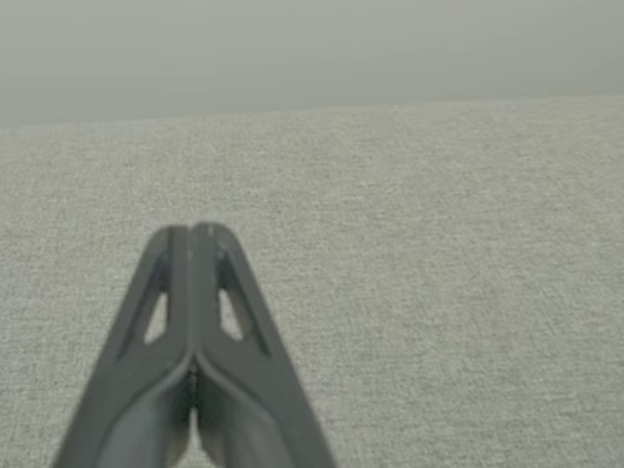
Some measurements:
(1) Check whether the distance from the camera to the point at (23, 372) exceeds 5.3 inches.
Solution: Yep.
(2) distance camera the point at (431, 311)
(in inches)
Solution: 12.2 inches or so.
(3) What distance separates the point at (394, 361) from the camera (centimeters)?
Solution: The depth is 28.8 centimeters.
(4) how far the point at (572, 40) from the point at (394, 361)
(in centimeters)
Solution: Estimated: 55.9 centimeters.
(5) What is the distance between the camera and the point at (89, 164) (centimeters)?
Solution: 41.0 centimeters from the camera.
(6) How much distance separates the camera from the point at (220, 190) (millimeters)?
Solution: Estimated at 382 millimeters.
